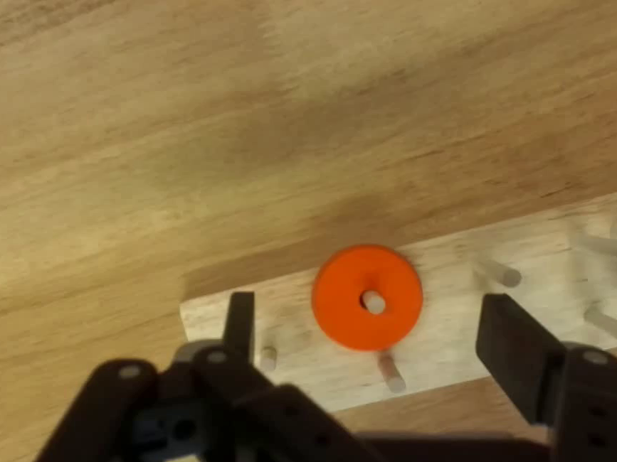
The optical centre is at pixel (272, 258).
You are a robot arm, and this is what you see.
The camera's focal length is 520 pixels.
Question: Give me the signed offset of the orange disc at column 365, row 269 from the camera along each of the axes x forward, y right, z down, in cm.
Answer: (17.9, 3.2, 0.3)

